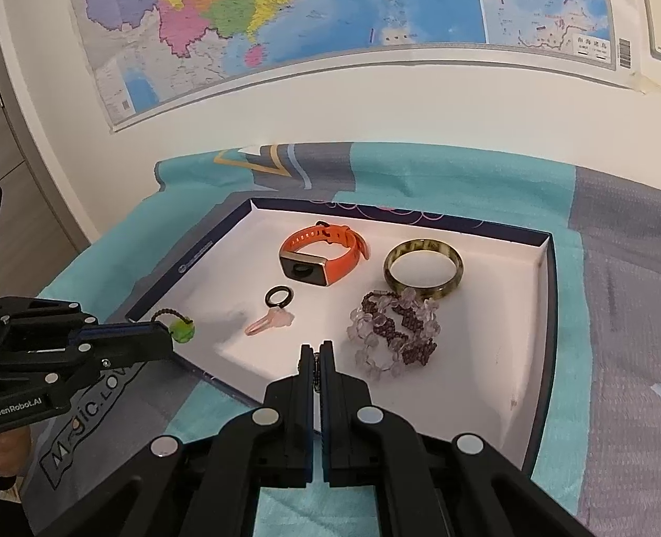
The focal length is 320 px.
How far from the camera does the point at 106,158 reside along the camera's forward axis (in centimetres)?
71.1

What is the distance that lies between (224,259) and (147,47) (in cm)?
43.7

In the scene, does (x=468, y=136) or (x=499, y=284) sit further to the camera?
(x=468, y=136)

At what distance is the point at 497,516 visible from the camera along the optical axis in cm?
4.2

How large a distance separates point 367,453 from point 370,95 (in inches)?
13.77

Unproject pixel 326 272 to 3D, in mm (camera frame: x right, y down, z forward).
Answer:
(-3, 3, 244)

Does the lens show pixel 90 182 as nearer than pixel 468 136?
No

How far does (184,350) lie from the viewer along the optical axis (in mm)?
233

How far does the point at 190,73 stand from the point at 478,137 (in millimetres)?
424

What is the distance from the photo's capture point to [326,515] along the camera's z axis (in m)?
0.129

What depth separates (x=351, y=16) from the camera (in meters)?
0.262

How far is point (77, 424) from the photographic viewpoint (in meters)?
0.185

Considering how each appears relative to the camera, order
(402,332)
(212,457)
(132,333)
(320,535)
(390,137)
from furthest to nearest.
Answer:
(390,137) → (402,332) → (132,333) → (320,535) → (212,457)

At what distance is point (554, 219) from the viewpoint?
0.274 metres

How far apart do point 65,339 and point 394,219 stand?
265mm

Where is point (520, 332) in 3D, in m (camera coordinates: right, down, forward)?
(0.127, 0.042, 0.184)

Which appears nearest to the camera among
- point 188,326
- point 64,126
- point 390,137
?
point 188,326

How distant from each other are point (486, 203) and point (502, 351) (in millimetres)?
188

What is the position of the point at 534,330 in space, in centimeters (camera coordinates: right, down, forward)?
(13.8, 4.1, 18.2)

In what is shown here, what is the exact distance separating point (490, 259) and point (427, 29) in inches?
9.02

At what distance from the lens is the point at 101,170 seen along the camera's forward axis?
775 millimetres

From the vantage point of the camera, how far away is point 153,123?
52.2 centimetres

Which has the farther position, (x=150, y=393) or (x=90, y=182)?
(x=90, y=182)
